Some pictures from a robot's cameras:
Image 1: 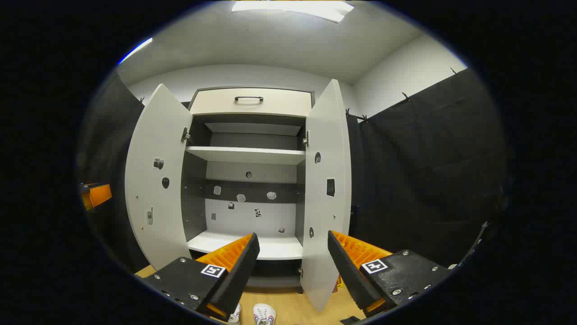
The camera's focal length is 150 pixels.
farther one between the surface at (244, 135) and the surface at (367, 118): the surface at (367, 118)
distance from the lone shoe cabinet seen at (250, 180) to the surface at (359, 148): 92.3cm
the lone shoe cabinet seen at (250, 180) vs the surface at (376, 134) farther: the surface at (376, 134)
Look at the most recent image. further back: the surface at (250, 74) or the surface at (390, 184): the surface at (250, 74)
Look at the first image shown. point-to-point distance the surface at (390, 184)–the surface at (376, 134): 53.1cm
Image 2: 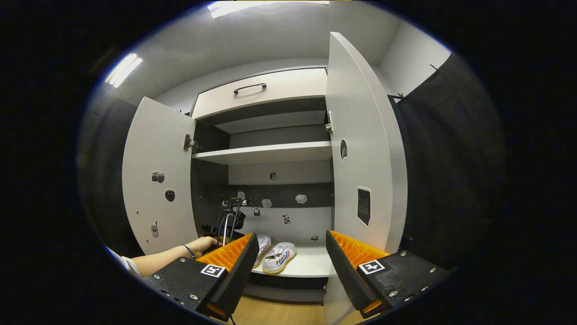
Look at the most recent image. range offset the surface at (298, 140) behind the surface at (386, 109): 59.1cm
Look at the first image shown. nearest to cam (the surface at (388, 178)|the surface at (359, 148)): the surface at (388, 178)
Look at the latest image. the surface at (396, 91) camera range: 144.1cm
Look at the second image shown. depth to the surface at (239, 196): 68.8cm
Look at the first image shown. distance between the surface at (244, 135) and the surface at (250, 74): 190.8cm
